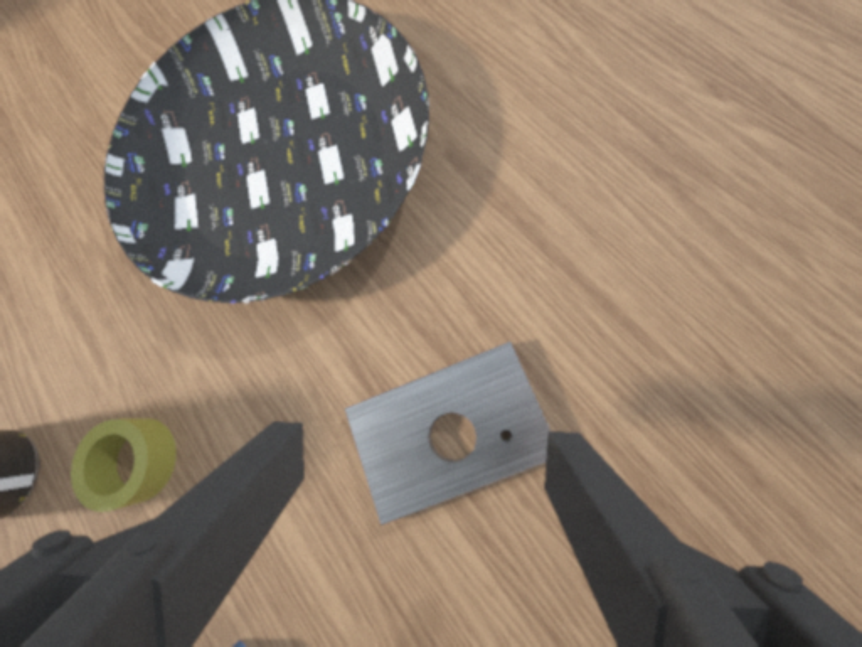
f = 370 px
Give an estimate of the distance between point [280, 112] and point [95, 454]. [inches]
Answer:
9
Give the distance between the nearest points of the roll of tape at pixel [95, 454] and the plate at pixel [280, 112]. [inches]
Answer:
3
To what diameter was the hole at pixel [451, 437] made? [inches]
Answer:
1
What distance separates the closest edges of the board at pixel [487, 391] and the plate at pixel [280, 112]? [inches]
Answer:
3
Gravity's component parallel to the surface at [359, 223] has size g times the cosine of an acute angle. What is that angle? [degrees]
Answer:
64
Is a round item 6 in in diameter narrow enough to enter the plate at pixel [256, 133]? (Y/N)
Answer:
Y.
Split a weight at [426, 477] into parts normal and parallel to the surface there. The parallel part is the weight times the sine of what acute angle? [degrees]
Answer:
0
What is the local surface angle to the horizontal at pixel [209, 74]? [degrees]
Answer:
29
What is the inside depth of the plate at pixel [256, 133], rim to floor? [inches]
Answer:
1
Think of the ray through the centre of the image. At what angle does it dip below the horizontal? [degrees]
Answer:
75
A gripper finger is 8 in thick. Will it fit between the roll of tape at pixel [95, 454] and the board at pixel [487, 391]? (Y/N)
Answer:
N.
